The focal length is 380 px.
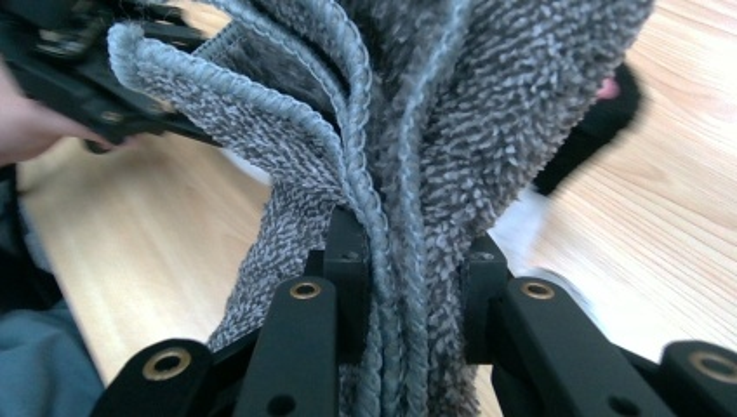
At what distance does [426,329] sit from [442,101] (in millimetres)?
48

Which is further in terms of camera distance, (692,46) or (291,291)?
(692,46)

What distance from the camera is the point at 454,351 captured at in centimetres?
7.8

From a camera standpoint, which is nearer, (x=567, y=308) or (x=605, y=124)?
(x=567, y=308)

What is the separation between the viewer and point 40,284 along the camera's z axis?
13.91 inches

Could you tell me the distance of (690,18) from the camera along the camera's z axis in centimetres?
25.6

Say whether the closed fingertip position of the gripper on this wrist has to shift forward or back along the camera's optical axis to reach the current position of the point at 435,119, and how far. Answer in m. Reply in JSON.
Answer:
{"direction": "back", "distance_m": 0.032}

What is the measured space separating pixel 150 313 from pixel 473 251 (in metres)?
0.271

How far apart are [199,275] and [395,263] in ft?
0.767

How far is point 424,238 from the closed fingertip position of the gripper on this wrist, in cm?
3.3

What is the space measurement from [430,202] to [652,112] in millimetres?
239

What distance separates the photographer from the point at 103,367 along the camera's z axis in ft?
0.869

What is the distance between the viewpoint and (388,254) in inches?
3.20

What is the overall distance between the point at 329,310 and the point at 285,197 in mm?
52

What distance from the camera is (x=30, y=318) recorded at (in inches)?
12.31

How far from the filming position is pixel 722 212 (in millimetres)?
210

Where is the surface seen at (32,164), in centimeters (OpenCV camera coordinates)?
(-32.3, -4.2, 36.1)

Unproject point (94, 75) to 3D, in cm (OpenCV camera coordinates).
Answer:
(-15.1, -7.4, 20.8)

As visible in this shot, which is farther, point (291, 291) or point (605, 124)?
point (605, 124)

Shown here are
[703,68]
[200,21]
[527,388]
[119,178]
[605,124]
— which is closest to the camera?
[527,388]

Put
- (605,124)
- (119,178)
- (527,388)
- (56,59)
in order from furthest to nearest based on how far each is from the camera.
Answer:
(119,178), (56,59), (605,124), (527,388)

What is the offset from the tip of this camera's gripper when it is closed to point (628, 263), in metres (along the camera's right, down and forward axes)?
(0.138, 0.025, 0.099)

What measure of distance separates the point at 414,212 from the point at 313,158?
0.101 feet

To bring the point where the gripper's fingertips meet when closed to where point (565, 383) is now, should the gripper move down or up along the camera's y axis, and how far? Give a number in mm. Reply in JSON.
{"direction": "down", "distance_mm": 17}

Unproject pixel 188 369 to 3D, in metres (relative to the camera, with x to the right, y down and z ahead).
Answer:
(-0.026, 0.024, 0.055)

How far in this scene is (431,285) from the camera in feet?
0.257

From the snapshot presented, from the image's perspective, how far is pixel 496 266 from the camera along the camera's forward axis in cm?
7.5
